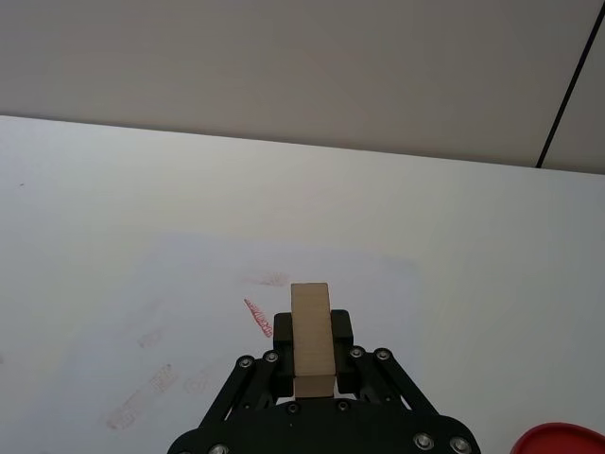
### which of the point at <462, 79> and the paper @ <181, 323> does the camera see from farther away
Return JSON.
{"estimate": "point at <462, 79>"}

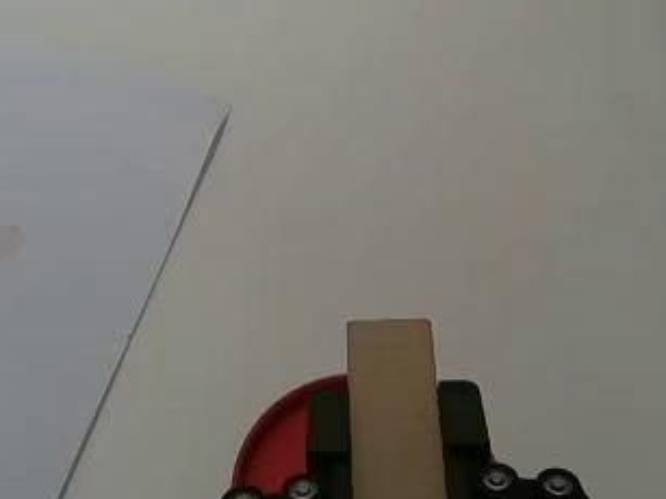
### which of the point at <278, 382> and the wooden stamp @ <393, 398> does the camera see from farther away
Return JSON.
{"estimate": "point at <278, 382>"}

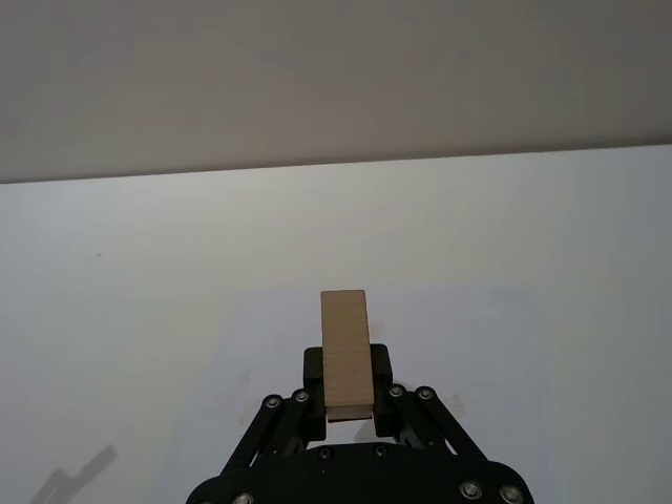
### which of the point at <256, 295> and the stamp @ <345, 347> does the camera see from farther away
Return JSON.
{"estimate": "point at <256, 295>"}

